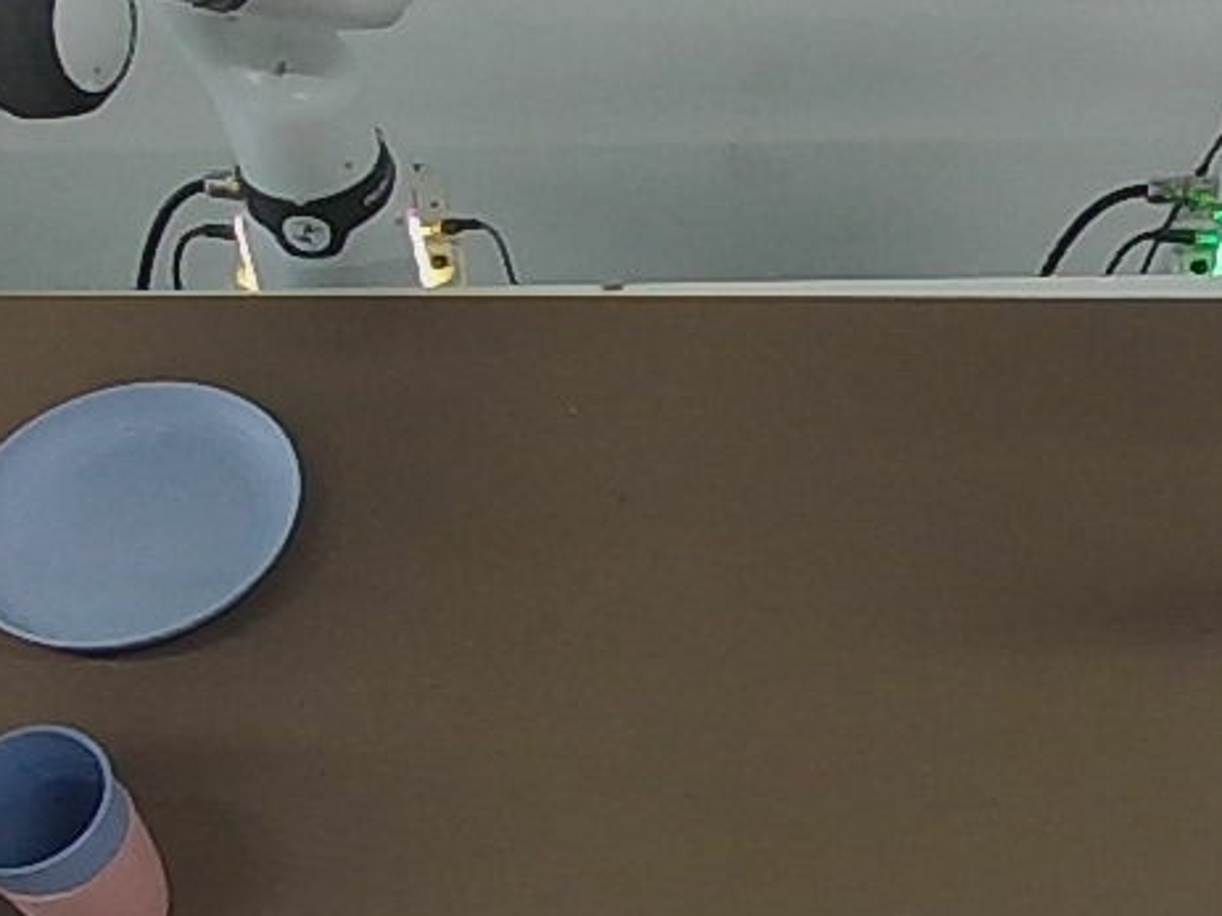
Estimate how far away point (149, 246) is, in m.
1.437
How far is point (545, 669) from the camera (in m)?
1.046
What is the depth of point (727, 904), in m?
0.952
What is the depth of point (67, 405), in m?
1.139
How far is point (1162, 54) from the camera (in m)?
1.822
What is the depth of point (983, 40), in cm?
179.0
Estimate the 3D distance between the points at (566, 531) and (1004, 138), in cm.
101.8
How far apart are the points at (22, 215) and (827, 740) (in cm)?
143.4
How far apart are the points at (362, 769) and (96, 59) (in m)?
0.427
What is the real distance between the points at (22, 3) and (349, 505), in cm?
40.2
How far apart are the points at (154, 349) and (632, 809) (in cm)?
54.1
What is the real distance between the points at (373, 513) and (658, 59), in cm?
87.7
